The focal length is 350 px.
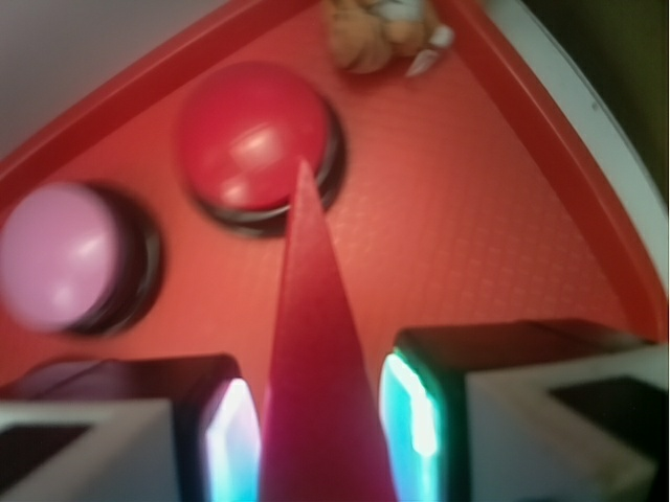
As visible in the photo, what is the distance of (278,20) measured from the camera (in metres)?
0.193

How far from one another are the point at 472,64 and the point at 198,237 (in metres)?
0.180

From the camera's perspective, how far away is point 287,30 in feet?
0.640

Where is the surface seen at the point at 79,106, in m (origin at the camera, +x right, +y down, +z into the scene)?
(-0.139, -0.087, 0.190)

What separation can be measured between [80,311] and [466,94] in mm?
230

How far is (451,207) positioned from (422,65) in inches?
3.18

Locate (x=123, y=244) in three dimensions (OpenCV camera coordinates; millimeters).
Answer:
(-95, -6, 165)

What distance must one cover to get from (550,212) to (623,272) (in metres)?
0.047

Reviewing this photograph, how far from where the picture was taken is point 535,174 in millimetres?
179

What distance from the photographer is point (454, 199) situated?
0.181 meters

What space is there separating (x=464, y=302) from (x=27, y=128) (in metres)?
0.268

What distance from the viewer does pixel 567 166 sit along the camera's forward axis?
167 millimetres

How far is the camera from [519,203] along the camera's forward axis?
17.8 cm

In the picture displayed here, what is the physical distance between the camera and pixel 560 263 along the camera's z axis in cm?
17.3

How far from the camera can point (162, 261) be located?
7.48 inches

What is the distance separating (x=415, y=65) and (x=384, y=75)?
1.7cm

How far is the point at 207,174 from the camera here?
158 millimetres

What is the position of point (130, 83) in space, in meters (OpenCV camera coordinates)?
(-0.106, -0.097, 0.186)
